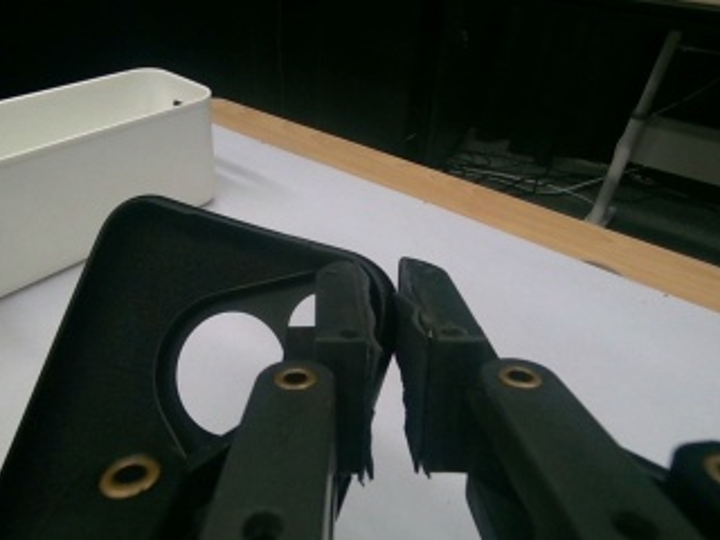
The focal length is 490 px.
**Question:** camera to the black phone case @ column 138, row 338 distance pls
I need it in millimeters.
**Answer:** 90

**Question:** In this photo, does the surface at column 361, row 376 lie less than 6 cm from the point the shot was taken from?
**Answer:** no

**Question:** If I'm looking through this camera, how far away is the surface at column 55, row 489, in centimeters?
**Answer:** 8.5

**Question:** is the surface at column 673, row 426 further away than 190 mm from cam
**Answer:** yes

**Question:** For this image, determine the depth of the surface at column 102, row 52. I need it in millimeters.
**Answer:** 1136

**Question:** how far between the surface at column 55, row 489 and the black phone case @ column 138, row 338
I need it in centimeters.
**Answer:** 3.0

